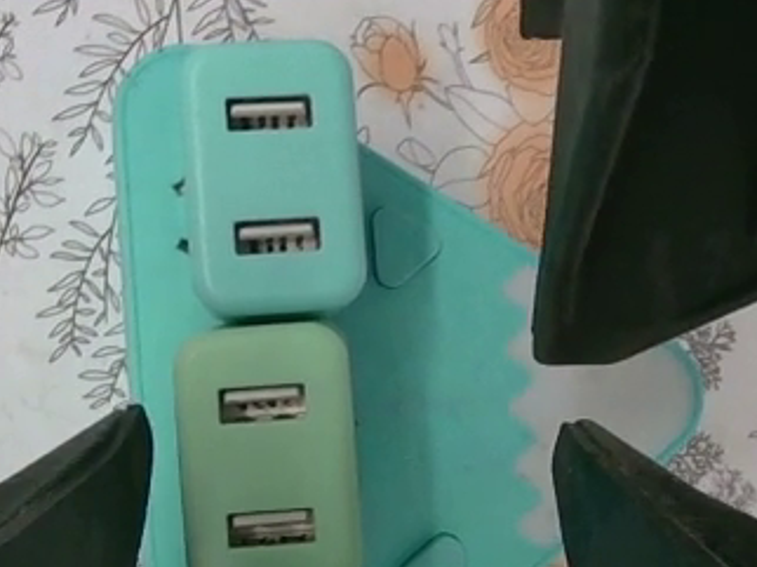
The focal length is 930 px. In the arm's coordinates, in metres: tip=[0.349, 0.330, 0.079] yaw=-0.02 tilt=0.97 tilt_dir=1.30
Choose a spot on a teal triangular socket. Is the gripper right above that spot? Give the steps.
Teal triangular socket: at (440, 347)
Where the gripper would land: (351, 437)
Offset right in the picture ≈ 0.028 m
Offset up in the picture ≈ 0.016 m
Picture right, in the arm's axes = (cos(yaw), sin(yaw)) = (cos(-0.02), sin(-0.02)) = (1.000, -0.020)
Picture up, in the arm's axes = (-sin(yaw), cos(yaw)) = (0.020, 1.000)
Move = offset right × picture right + offset up × picture up = 0.028 × (1.000, -0.020) + 0.016 × (0.020, 1.000) = (0.028, 0.015) m
Goal = tip + move = (0.349, 0.330) + (0.028, 0.015) = (0.377, 0.345) m
Length of the move = √(0.028² + 0.015²) = 0.032 m
Lined up (within 0.02 m)? 0.032 ≥ 0.02, so no
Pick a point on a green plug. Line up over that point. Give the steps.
Green plug: at (269, 464)
Where the gripper would land: (351, 437)
Offset right in the picture ≈ -0.017 m
Offset up in the picture ≈ -0.003 m
Picture right, in the arm's axes = (cos(yaw), sin(yaw)) = (cos(-0.02), sin(-0.02)) = (1.000, -0.020)
Picture up, in the arm's axes = (-sin(yaw), cos(yaw)) = (0.020, 1.000)
Move = offset right × picture right + offset up × picture up = -0.017 × (1.000, -0.020) + (-0.003) × (0.020, 1.000) = (-0.017, -0.003) m
Goal = tip + move = (0.349, 0.330) + (-0.017, -0.003) = (0.332, 0.327) m
Length of the move = √((-0.017)² + (-0.003)²) = 0.017 m
Already lined up (within 0.02 m)? 0.017 < 0.02, so yes
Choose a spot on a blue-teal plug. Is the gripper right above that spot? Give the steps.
Blue-teal plug: at (271, 177)
Where the gripper would land: (351, 437)
Offset right in the picture ≈ -0.017 m
Offset up in the picture ≈ 0.039 m
Picture right, in the arm's axes = (cos(yaw), sin(yaw)) = (cos(-0.02), sin(-0.02)) = (1.000, -0.020)
Picture up, in the arm's axes = (-sin(yaw), cos(yaw)) = (0.020, 1.000)
Move = offset right × picture right + offset up × picture up = -0.017 × (1.000, -0.020) + 0.039 × (0.020, 1.000) = (-0.016, 0.039) m
Goal = tip + move = (0.349, 0.330) + (-0.016, 0.039) = (0.333, 0.369) m
Length of the move = √((-0.016)² + 0.039²) = 0.042 m
Lined up (within 0.02 m)? 0.042 ≥ 0.02, so no
